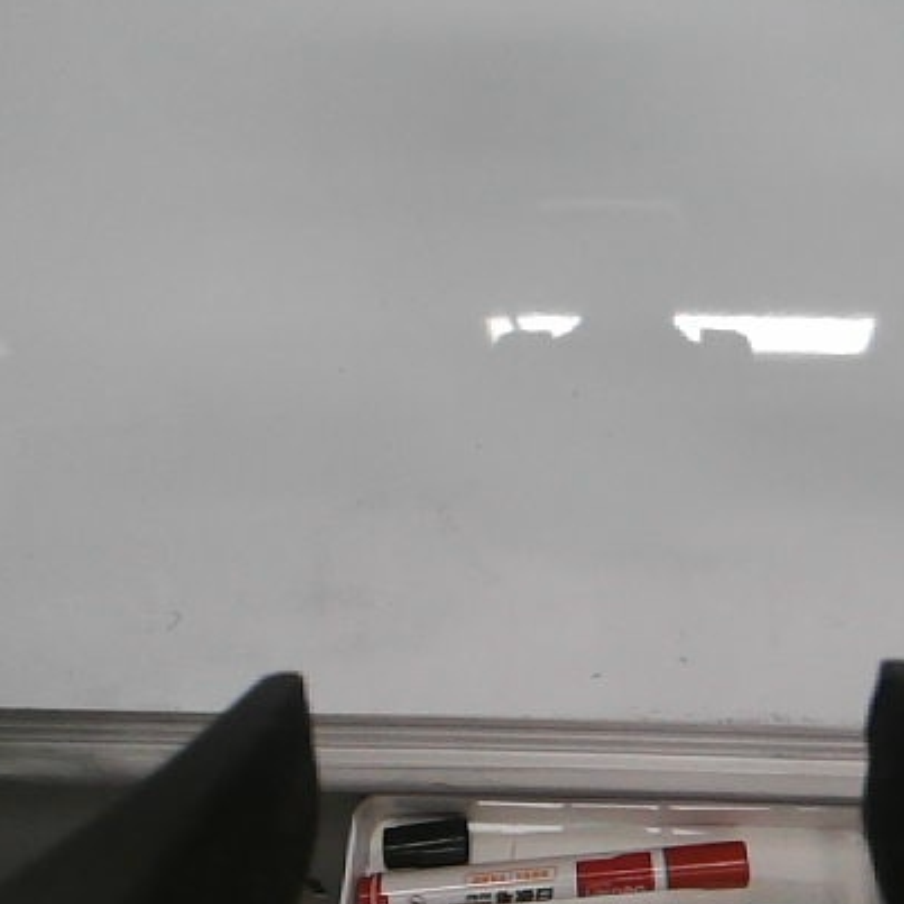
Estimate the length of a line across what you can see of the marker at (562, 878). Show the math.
Physical size: about 9.9 cm
Endpoints: (358, 895), (747, 863)
Size in the image = sqrt((747 - 358)^2 + (895 - 863)^2) = 390 px
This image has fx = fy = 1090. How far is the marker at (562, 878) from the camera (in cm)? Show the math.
Distance from the camera = focal length * physical size / size in the image = 1090 * 9.9 / 390 = 27.7 cm
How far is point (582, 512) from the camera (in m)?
0.27
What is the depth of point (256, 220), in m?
0.26
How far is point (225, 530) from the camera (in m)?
0.27
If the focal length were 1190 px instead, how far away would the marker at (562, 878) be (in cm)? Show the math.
Distance from the camera = focal length * physical size / size in the image = 1190 * 9.9 / 390 = 30.2 cm
